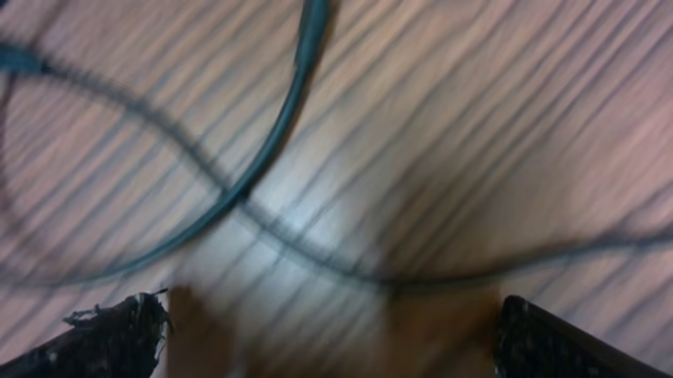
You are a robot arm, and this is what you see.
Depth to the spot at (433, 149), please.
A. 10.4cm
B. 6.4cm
A
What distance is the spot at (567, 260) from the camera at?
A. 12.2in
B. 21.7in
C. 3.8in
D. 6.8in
C
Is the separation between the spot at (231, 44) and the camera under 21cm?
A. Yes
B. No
A
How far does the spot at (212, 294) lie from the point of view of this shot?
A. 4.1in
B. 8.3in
A
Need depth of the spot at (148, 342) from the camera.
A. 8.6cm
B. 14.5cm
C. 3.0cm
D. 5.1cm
A
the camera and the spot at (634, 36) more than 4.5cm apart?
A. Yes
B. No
A
